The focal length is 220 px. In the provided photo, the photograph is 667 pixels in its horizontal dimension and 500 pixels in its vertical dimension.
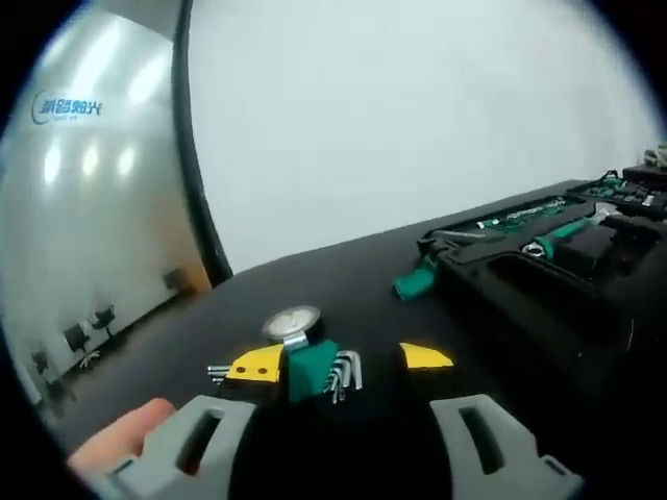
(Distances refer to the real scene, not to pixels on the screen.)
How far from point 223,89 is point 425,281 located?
0.720 metres

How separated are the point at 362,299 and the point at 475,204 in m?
0.464

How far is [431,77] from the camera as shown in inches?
16.19

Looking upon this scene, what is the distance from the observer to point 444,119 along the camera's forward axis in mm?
442

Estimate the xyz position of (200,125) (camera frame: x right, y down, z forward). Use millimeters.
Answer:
(-421, -381, 499)

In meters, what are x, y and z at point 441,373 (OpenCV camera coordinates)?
(0.042, 0.050, 0.072)

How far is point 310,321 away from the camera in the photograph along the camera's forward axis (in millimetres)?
170

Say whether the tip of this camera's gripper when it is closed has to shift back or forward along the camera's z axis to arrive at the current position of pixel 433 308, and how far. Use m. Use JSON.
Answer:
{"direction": "forward", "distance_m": 0.040}

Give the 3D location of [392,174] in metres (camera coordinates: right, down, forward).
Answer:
(0.129, -0.181, 0.496)

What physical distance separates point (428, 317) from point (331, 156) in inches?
17.69

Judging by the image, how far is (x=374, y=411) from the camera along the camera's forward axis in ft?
0.277

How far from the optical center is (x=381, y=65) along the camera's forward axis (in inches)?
16.45

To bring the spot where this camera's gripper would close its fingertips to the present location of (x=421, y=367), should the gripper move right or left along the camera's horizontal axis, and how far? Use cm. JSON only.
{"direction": "right", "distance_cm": 3.8}

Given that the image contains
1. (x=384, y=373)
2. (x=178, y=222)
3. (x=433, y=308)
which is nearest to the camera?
(x=384, y=373)

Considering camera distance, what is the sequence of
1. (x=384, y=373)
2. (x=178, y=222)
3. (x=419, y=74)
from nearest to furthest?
1. (x=384, y=373)
2. (x=419, y=74)
3. (x=178, y=222)

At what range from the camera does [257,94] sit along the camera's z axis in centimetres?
46.6

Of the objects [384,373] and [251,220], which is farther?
[251,220]

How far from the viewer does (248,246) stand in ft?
1.897

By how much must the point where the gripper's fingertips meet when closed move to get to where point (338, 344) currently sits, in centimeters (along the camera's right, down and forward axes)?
(0.2, 1.9, 2.8)

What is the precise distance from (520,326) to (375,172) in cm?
48.6

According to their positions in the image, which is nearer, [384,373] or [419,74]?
[384,373]

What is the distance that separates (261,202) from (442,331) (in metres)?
0.525

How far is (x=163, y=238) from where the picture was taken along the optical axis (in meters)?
0.421

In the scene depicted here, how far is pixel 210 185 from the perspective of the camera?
54.4cm

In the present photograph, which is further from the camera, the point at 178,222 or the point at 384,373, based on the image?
the point at 178,222

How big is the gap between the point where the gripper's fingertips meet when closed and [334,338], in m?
0.043

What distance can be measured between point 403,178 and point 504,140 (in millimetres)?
345
